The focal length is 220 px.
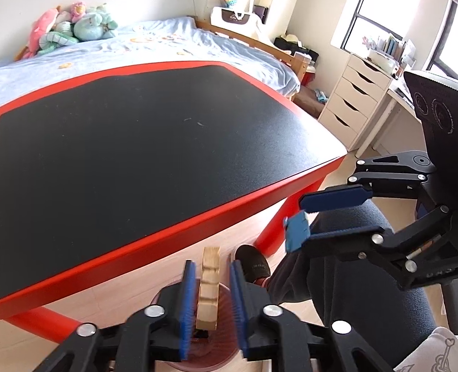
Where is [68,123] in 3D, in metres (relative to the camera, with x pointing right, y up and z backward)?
(-0.270, 0.119, -0.303)

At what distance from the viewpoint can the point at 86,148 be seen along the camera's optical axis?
0.273 m

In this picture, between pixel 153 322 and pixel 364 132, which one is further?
pixel 364 132

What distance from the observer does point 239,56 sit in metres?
1.032

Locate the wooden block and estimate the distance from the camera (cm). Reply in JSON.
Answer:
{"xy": [208, 291], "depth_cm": 11.4}

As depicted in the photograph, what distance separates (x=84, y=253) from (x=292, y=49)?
7.391ft

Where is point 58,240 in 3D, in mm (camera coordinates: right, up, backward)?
(-176, -51, -177)

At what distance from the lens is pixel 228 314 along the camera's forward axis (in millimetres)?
464

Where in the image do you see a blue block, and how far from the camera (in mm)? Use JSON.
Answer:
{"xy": [296, 230], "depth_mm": 150}

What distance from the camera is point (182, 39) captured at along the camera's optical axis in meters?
1.128

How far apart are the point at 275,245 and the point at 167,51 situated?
0.940m

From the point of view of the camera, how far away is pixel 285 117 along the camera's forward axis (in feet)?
1.550

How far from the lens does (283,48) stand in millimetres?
1832

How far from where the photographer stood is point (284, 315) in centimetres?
7.0

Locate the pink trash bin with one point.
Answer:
(204, 356)

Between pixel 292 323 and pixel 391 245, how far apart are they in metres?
0.079

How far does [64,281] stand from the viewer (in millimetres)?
157

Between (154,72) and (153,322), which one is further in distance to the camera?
(154,72)

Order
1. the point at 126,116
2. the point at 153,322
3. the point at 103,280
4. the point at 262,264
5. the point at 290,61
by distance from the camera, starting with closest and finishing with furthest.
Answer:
the point at 153,322, the point at 103,280, the point at 126,116, the point at 262,264, the point at 290,61

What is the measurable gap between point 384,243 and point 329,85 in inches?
90.72
